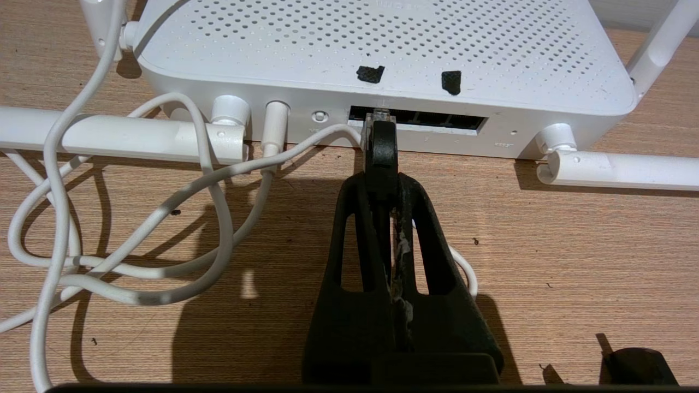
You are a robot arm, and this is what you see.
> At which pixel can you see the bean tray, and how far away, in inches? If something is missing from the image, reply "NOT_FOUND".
NOT_FOUND
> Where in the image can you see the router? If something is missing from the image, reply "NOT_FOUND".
(381, 49)
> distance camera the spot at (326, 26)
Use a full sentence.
The spot at (326, 26) sits 5.3 inches from the camera.
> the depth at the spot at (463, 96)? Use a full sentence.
The spot at (463, 96) is at a depth of 5.0 inches.
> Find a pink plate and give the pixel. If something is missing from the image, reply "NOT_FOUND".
NOT_FOUND
